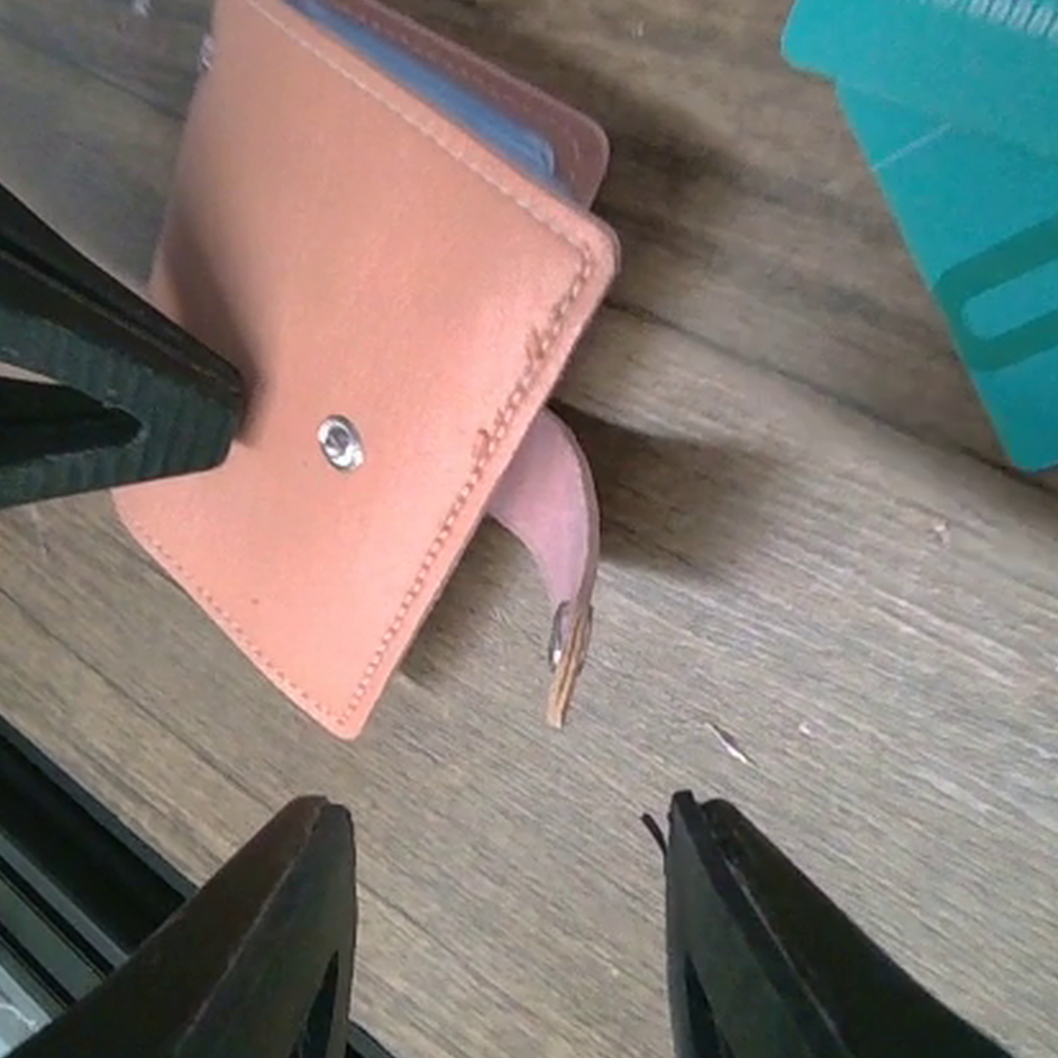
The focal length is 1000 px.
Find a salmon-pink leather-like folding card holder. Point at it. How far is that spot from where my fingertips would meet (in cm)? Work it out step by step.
Where the fingertips would meet: pixel (511, 857), depth ≈ 9.5 cm
Salmon-pink leather-like folding card holder: pixel (382, 242), depth ≈ 14.3 cm
Ahead = object depth − fingertip depth = 14.3 − 9.5 = 4.8 cm
Right of the fingertips ≈ -1.8 cm
Down from the fingertips ≈ -7.1 cm
Straight-line distance = √(ahead² + right² + down²) = √(4.8² + (-1.8)² + (-7.1)²) = 8.8 cm
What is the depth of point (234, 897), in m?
0.071
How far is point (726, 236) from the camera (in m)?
0.134
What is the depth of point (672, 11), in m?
0.131
